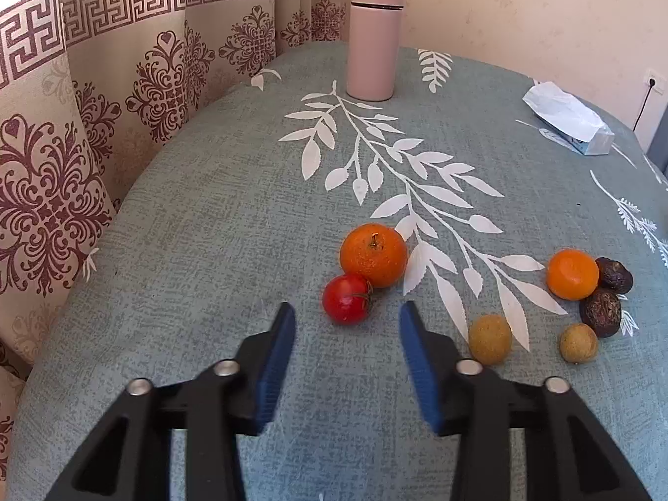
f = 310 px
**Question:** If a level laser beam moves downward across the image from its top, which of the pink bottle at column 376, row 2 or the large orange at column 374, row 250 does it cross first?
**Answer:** The pink bottle

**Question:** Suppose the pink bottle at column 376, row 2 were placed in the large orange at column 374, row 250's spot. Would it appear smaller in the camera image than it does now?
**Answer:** No

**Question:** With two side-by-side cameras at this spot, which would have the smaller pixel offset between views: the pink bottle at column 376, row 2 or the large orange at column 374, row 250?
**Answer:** The pink bottle

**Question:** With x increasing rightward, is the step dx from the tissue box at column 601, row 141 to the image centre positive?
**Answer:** No

